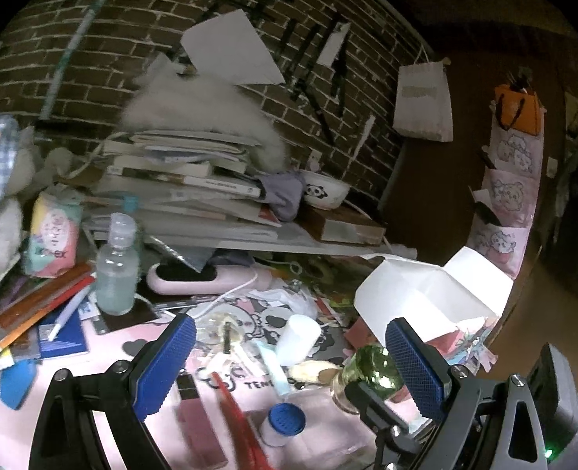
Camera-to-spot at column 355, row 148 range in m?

0.796

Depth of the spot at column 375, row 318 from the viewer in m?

0.253

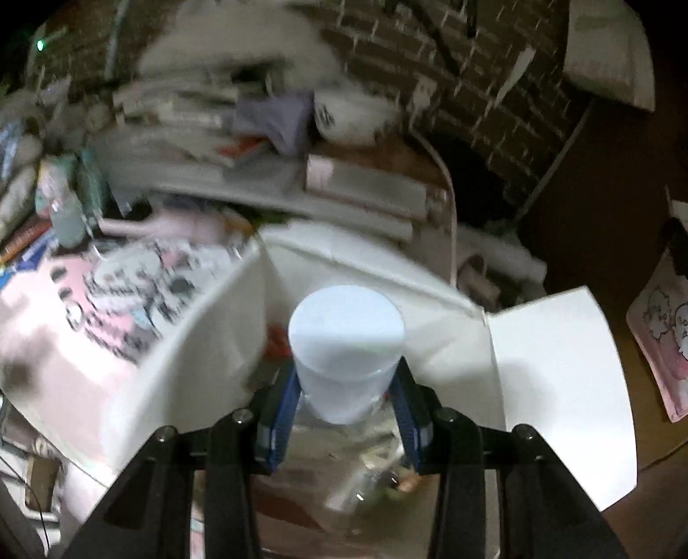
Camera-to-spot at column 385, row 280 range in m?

0.158

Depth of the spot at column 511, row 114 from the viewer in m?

0.439

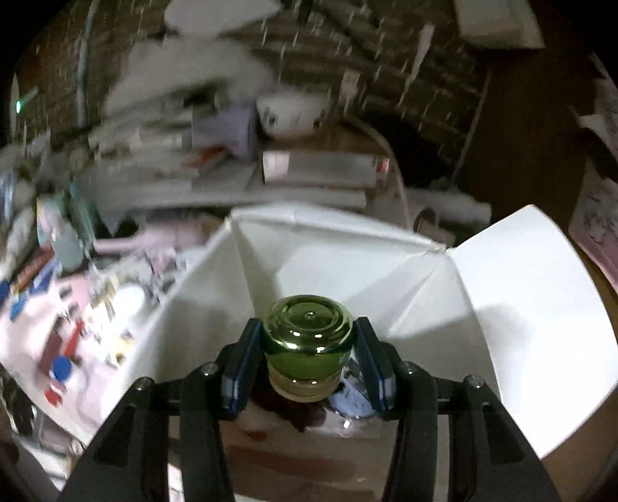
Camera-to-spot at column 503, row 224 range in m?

0.109

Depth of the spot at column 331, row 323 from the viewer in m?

0.110

